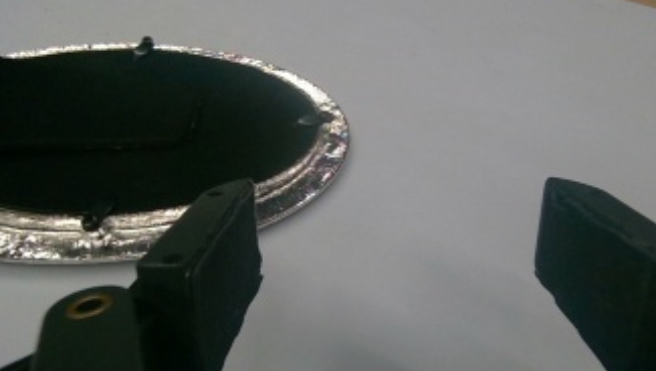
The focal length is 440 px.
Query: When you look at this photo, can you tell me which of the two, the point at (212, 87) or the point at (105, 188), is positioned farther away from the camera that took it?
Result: the point at (212, 87)
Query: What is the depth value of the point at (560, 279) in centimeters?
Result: 8.3 cm
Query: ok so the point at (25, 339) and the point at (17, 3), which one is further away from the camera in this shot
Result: the point at (17, 3)
